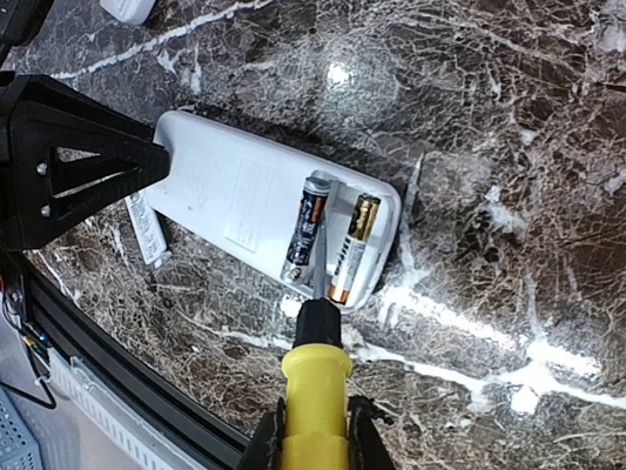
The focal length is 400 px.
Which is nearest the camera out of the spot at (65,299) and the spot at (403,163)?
spot at (403,163)

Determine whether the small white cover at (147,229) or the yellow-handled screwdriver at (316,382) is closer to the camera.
yellow-handled screwdriver

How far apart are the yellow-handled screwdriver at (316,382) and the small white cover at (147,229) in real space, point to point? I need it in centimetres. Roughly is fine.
17

